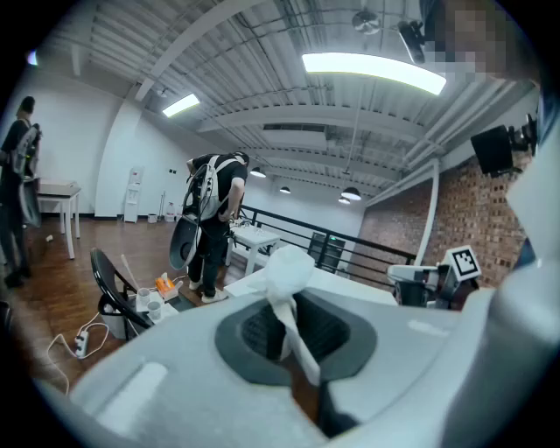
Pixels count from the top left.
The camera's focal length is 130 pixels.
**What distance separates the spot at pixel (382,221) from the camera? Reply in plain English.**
The depth is 3.48 metres.

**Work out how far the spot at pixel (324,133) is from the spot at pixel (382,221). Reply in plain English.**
Somewhere around 3.09 metres.

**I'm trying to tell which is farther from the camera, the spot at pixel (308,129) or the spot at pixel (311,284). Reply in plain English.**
The spot at pixel (308,129), I'd say.

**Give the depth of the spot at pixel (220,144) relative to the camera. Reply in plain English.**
I'd estimate 3.67 metres.

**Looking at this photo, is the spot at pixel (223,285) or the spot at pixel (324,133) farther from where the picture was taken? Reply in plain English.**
That would be the spot at pixel (324,133).

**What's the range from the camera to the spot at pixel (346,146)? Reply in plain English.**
It's roughly 2.33 metres from the lens.

